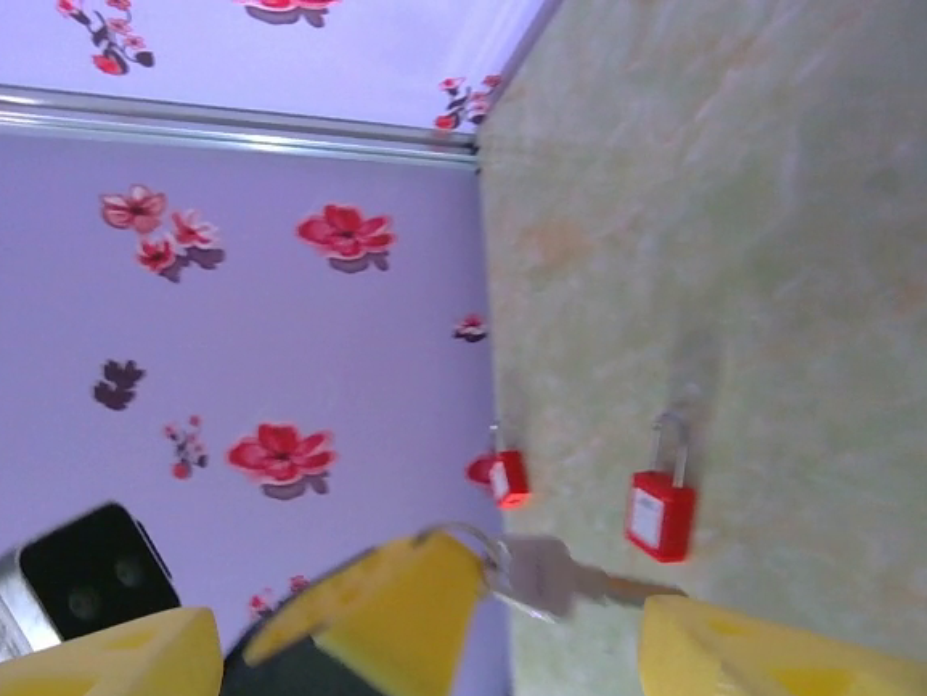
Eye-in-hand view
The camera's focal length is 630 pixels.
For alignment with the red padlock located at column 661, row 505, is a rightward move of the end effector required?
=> Yes.
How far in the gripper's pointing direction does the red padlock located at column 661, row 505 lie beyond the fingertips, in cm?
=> 23.8 cm.
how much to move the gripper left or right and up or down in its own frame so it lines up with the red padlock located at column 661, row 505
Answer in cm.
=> Right 14.3 cm and down 14.7 cm.
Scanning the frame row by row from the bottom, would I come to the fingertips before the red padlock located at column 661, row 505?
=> Yes.
